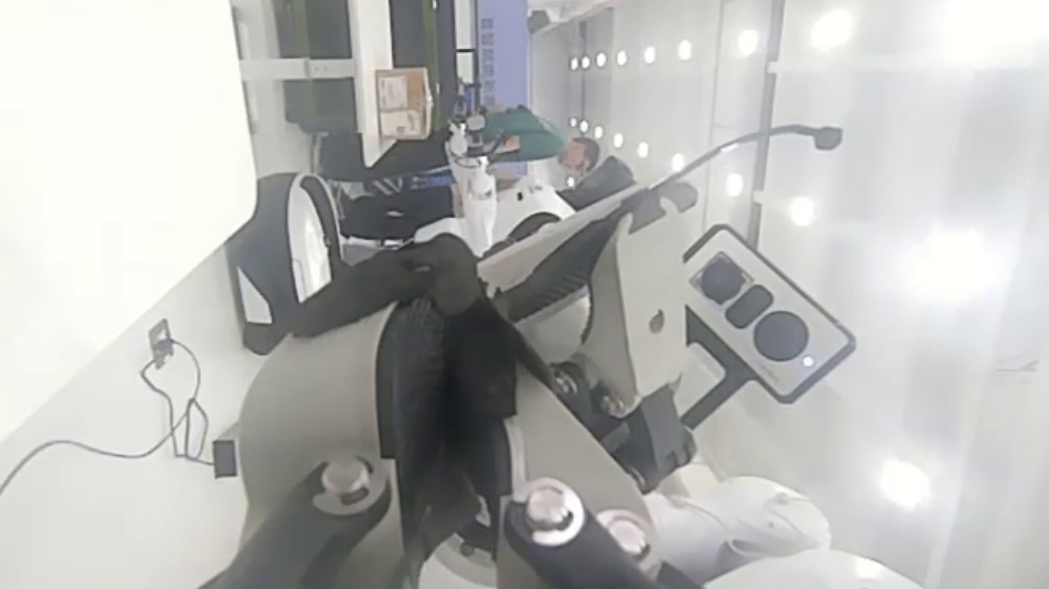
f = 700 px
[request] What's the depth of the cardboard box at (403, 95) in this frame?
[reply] Approximately 2.587 m
